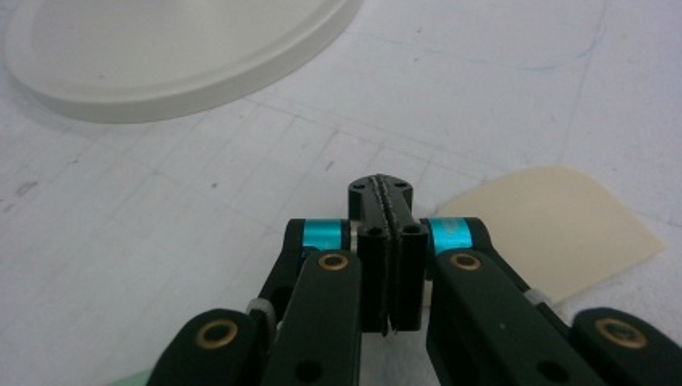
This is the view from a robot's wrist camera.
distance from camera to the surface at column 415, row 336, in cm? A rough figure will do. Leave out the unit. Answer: 9
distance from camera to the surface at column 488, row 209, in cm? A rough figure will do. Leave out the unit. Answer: 12
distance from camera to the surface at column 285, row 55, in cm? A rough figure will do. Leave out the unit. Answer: 16
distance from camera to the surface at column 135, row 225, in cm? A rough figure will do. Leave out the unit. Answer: 13
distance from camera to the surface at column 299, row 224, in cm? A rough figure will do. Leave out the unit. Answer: 9
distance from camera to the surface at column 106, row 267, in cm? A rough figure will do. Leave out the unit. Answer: 12
